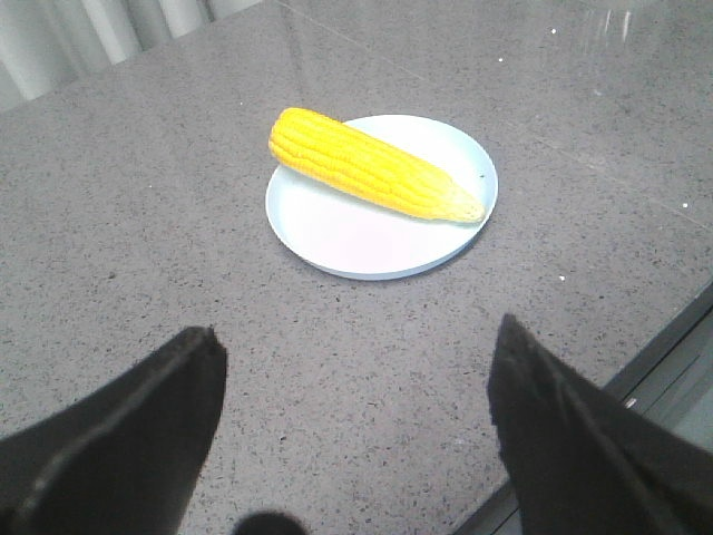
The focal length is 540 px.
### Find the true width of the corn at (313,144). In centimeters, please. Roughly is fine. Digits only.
5

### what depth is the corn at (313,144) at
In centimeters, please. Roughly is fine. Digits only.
42

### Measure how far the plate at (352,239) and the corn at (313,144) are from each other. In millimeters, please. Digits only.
80

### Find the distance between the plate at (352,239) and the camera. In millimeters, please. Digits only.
418

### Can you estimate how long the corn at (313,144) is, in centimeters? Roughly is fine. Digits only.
18

